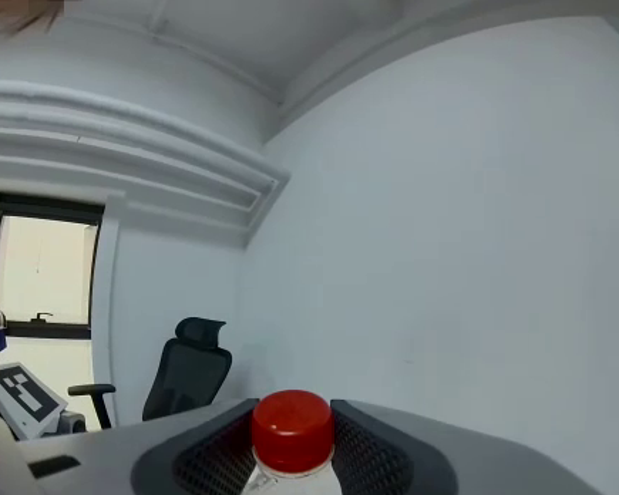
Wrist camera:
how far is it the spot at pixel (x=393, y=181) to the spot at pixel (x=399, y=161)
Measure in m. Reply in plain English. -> Best guess: 0.1 m.
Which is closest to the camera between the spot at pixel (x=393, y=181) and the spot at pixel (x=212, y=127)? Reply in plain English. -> The spot at pixel (x=393, y=181).
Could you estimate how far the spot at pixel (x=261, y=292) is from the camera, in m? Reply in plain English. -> Estimated at 1.4 m.
